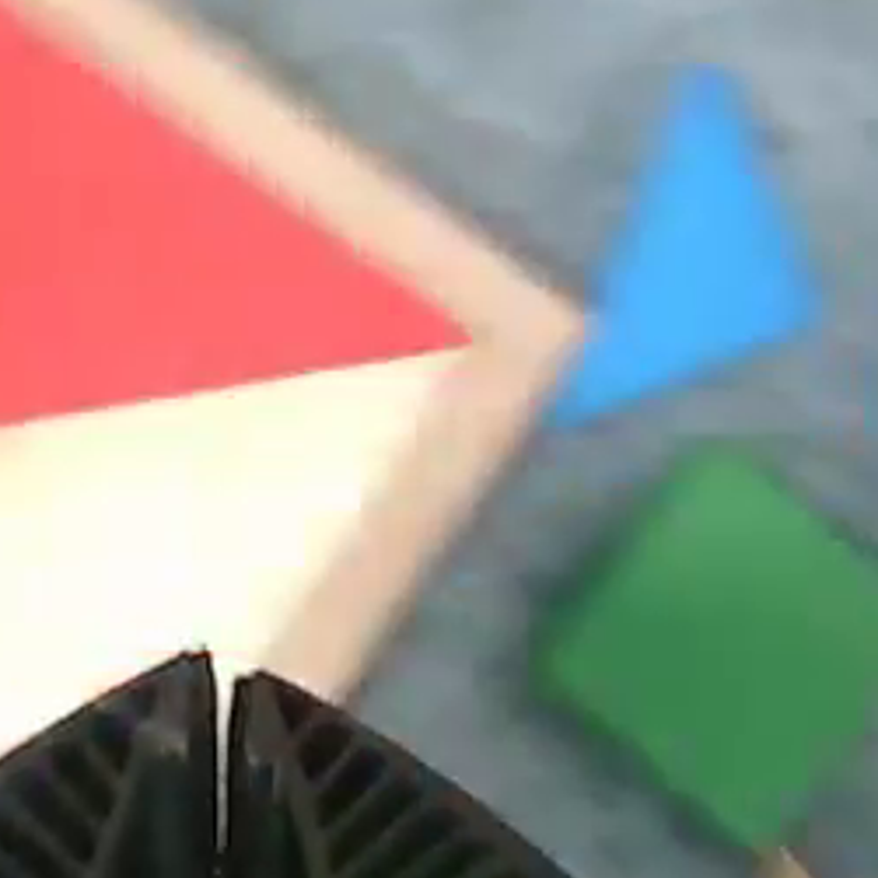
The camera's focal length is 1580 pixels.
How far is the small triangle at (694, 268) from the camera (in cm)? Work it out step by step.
Real span ≈ 2.5 cm
Opposite edges: (614, 238), (814, 313)
Apparent span = √((814 - 614)² + (313 - 238)²) = 214 px
Depth = focal length · real span / apparent span = 1580 · 2.5 / 214 = 18.5 cm
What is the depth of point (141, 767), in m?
0.109
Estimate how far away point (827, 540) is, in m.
0.184
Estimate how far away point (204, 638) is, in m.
0.183
